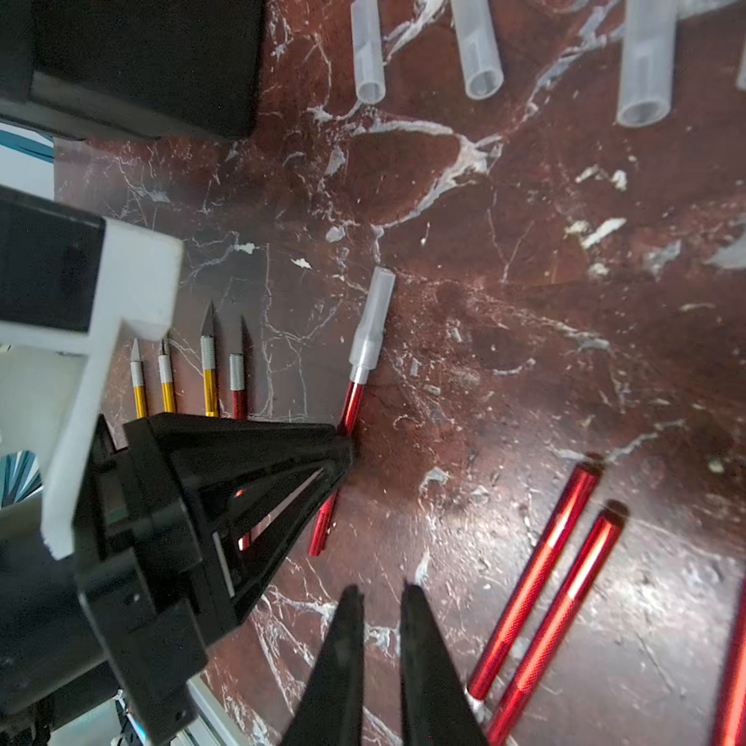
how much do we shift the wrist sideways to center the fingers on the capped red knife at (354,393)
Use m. left 0.012
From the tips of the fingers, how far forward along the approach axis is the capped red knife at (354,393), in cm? 10.7
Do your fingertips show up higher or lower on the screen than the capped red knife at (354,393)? lower
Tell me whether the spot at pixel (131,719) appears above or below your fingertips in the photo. below
